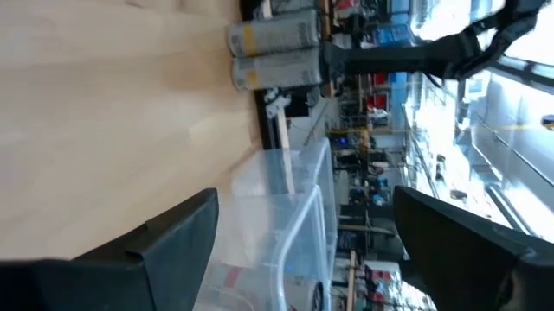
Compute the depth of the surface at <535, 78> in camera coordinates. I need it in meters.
2.97 meters.
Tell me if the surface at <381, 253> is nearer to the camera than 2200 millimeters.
No.
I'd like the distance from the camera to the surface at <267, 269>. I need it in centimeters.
26 centimeters.
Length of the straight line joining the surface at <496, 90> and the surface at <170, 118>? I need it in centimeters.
510 centimeters.
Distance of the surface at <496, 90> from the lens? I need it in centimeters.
407 centimeters.
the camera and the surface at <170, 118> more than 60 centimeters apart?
No.
